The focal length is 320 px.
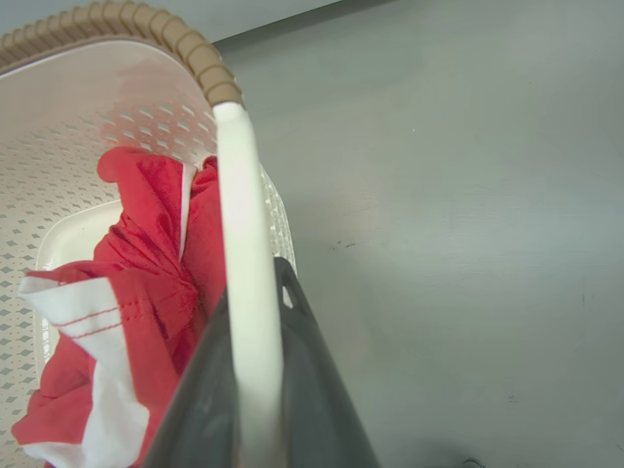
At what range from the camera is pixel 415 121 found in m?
0.371

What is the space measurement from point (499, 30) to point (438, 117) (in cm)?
12.6

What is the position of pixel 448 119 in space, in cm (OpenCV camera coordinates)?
(14.5, -12.3, 37.3)

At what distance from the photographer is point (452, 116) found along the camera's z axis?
374 millimetres

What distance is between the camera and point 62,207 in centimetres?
24.3

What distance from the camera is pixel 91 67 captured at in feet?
0.484

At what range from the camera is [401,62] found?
0.394m

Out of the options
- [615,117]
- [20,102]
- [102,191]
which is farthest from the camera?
[615,117]

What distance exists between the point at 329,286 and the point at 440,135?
0.200 m

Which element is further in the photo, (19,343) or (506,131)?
(506,131)

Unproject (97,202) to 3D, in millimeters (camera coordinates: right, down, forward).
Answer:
(-179, -27, 251)

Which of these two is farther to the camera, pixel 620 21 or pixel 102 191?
pixel 620 21

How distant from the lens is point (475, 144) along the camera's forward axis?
1.190 feet

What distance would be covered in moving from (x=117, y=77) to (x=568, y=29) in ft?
1.474

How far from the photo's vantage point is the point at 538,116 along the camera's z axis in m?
0.363

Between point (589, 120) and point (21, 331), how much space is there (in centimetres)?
56.3

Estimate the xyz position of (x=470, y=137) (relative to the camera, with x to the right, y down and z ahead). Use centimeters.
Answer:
(16.6, -10.2, 36.5)

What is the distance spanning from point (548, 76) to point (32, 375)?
57.3 centimetres

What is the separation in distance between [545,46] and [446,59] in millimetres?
99

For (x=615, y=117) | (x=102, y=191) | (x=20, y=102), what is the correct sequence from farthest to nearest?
1. (x=615, y=117)
2. (x=102, y=191)
3. (x=20, y=102)

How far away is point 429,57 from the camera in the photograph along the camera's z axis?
0.398m

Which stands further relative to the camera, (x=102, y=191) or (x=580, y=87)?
(x=580, y=87)

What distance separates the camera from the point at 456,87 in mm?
386
